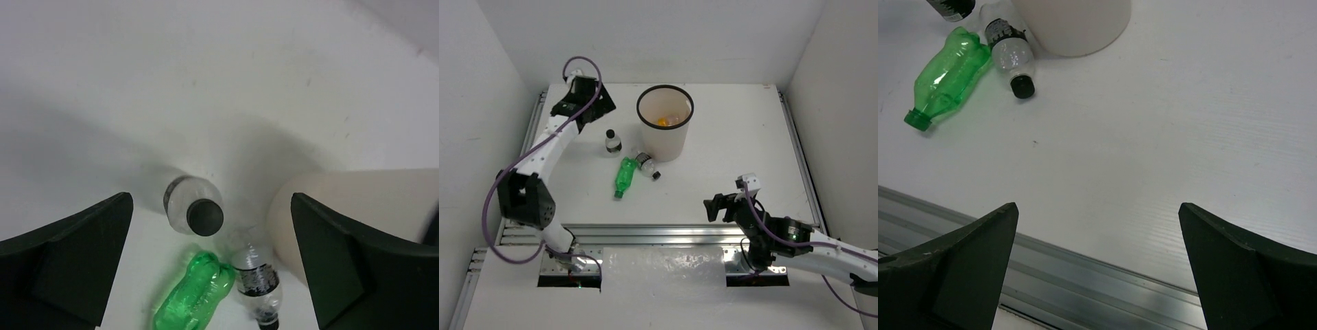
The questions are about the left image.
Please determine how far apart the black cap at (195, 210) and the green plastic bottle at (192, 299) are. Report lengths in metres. ~0.150 m
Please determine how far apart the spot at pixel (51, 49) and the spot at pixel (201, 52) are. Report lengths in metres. ~0.183 m
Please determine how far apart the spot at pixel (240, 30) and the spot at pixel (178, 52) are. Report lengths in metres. ~0.097 m
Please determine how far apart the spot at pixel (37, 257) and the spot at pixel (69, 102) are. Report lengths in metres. ~0.300 m
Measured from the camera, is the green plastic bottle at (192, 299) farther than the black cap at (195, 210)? yep
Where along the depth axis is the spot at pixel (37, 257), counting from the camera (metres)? ~0.074 m
